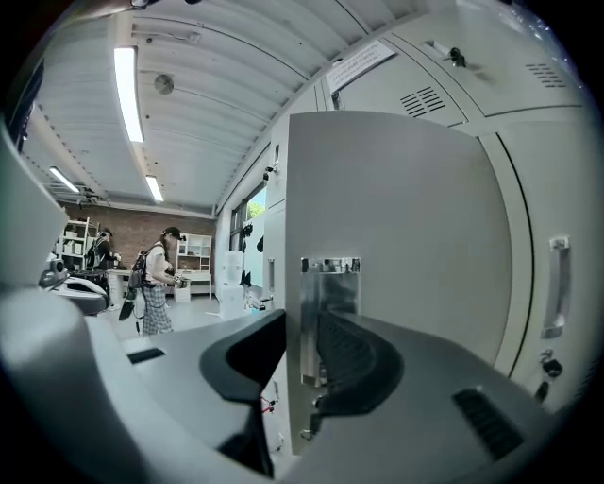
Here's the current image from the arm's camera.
Need depth of pixel column 226, row 233 from the camera.
[1] 367.2 cm
[2] 656.6 cm
1
Estimate the camera's range to pixel column 241, row 163.
[1] 229.0 cm
[2] 145.1 cm
1
Estimate how far from the lens pixel column 329, row 146 is.
[1] 6.4 cm
[2] 20.6 cm
[3] 11.5 cm
3
